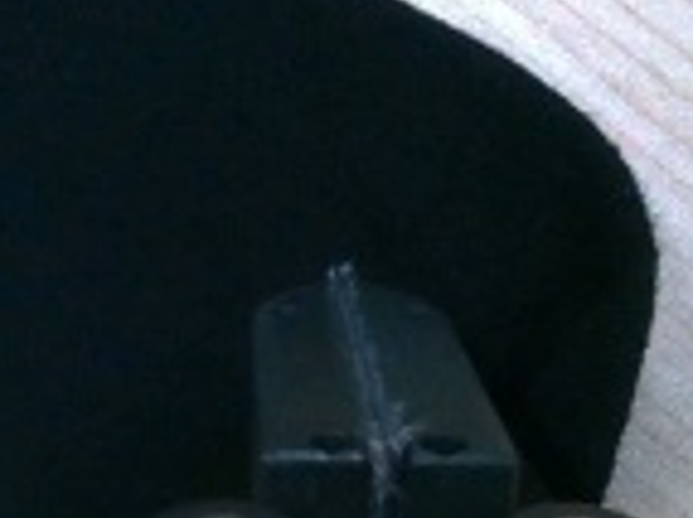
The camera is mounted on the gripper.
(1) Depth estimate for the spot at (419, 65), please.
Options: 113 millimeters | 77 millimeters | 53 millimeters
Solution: 113 millimeters
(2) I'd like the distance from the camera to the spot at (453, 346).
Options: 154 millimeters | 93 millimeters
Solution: 93 millimeters
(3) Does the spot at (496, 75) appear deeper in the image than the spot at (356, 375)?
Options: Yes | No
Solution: Yes
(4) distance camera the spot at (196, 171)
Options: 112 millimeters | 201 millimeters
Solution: 112 millimeters
